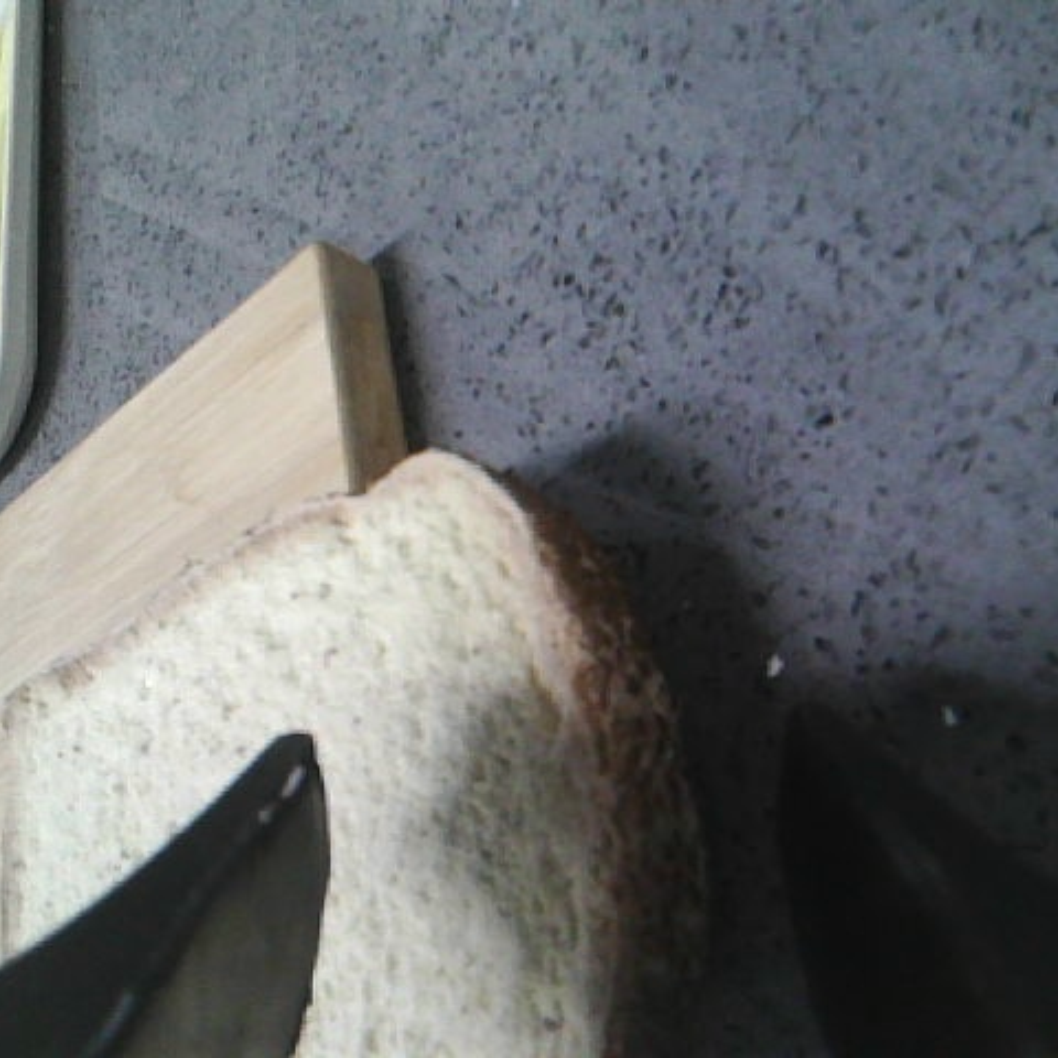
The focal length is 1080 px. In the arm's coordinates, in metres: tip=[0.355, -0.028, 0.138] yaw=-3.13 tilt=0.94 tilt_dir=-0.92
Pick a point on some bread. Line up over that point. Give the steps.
Bread: pixel (426, 622)
Going straight down, the gripper lands at: (609, 805)
Offset right in the picture ~ -0.029 m
Offset up in the picture ~ 0.025 m
Picture right, in the arm's axes = (cos(yaw), sin(yaw)) = (cos(-3.13), sin(-3.13)) = (-1.000, -0.012)
Picture up, in the arm's axes = (-sin(yaw), cos(yaw)) = (0.012, -1.000)
Move = offset right * picture right + offset up * picture up = -0.029 * (-1.000, -0.012) + 0.025 * (0.012, -1.000) = (0.029, -0.025) m
Target = tip + move = (0.355, -0.028) + (0.029, -0.025) = (0.384, -0.053) m
Length of the move = sqrt(0.029**2 + (-0.025)**2) = 0.038 m
Already lined up (within 0.02 m)? 0.038 >= 0.02, so no
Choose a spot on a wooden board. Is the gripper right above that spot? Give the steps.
Wooden board: pixel (274, 413)
Going straight down, the gripper lands at: (609, 805)
Offset right in the picture ~ -0.090 m
Offset up in the picture ~ 0.081 m
Picture right, in the arm's axes = (cos(yaw), sin(yaw)) = (cos(-3.13), sin(-3.13)) = (-1.000, -0.012)
Picture up, in the arm's axes = (-sin(yaw), cos(yaw)) = (0.012, -1.000)
Move = offset right * picture right + offset up * picture up = -0.090 * (-1.000, -0.012) + 0.081 * (0.012, -1.000) = (0.091, -0.080) m
Target = tip + move = (0.355, -0.028) + (0.091, -0.080) = (0.446, -0.108) m
Length of the move = sqrt(0.091**2 + (-0.080)**2) = 0.121 m
Lined up (within 0.02 m)? 0.121 >= 0.02, so no
